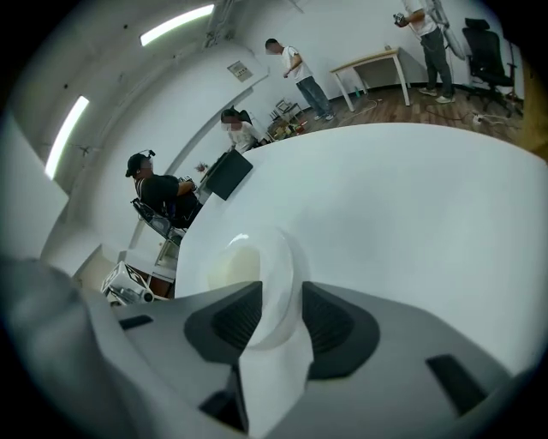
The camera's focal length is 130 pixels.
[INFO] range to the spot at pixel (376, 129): 140 millimeters
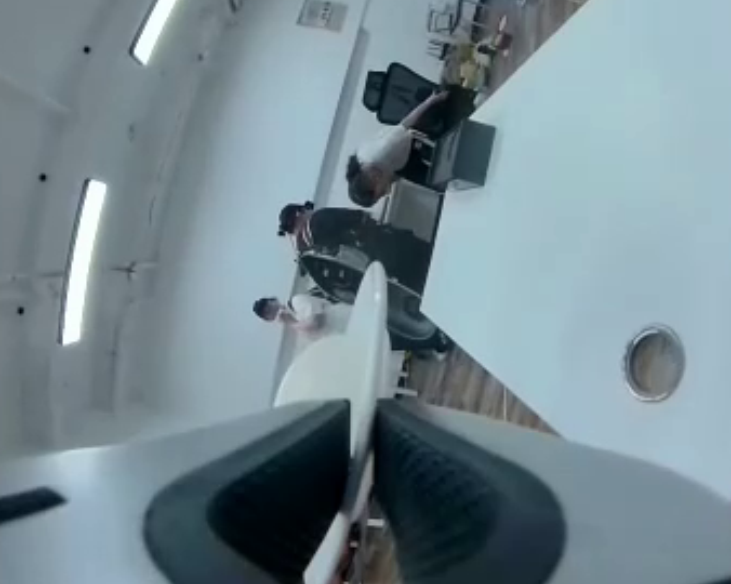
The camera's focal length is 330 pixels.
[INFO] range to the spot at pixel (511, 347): 459 millimeters
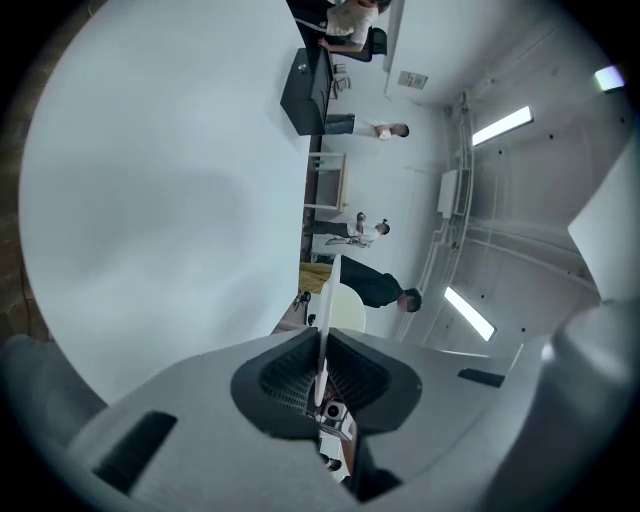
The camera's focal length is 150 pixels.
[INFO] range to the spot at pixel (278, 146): 285 millimeters
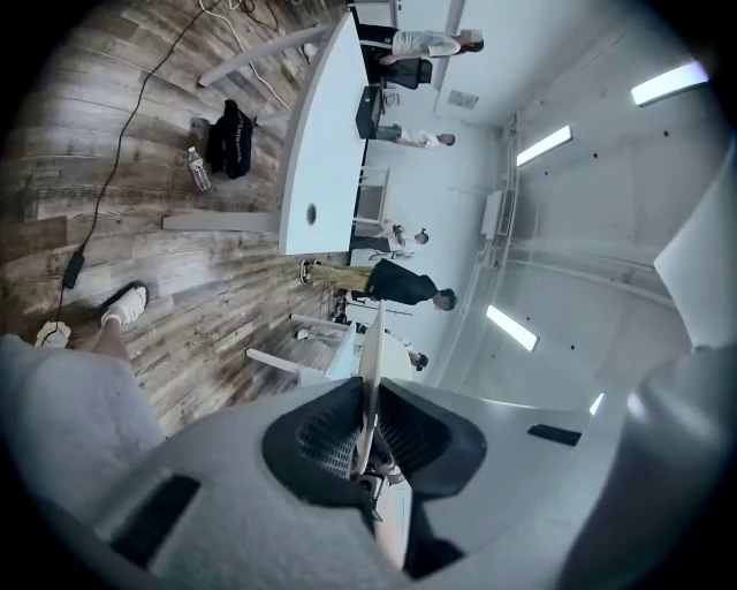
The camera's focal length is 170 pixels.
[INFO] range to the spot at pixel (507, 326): 2001 millimeters
